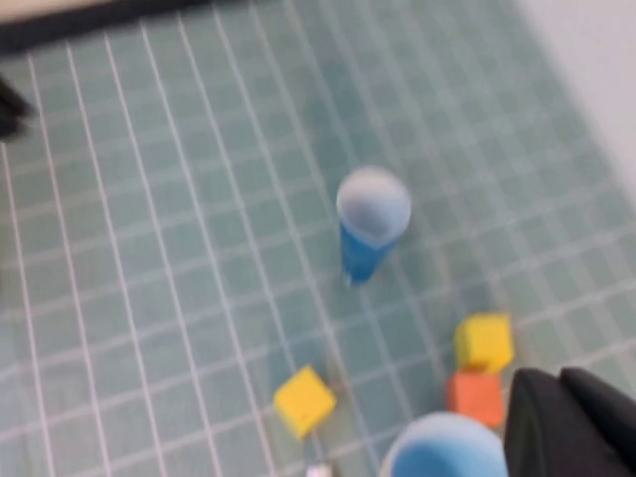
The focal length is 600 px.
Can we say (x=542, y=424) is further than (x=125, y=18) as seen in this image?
No

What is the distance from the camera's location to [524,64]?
621 millimetres

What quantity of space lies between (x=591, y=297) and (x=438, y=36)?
308 millimetres

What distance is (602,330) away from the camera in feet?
1.671

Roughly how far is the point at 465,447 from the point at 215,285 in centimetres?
24.6

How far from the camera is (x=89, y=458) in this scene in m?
0.460

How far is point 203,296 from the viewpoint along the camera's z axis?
0.515 meters

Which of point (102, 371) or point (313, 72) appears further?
point (313, 72)

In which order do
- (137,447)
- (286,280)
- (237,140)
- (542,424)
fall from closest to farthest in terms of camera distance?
(542,424) → (137,447) → (286,280) → (237,140)

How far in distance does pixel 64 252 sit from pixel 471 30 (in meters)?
0.464

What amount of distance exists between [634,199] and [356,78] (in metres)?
0.288

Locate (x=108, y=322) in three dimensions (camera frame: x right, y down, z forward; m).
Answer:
(-0.169, 0.064, 0.505)

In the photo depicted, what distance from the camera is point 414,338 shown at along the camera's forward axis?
0.503 m

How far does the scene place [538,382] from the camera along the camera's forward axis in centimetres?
10.5

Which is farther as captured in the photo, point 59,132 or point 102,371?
point 59,132

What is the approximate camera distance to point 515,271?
531 millimetres

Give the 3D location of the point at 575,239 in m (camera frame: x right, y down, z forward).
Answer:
(0.239, -0.006, 0.544)

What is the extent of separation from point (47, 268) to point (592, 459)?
0.517m

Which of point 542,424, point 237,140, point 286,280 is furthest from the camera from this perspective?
point 237,140

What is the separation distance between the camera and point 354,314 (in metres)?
0.512

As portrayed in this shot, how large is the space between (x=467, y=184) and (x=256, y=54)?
0.254m

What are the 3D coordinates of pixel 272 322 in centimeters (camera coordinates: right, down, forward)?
(-3.2, 6.5, 50.7)

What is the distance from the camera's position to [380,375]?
490mm
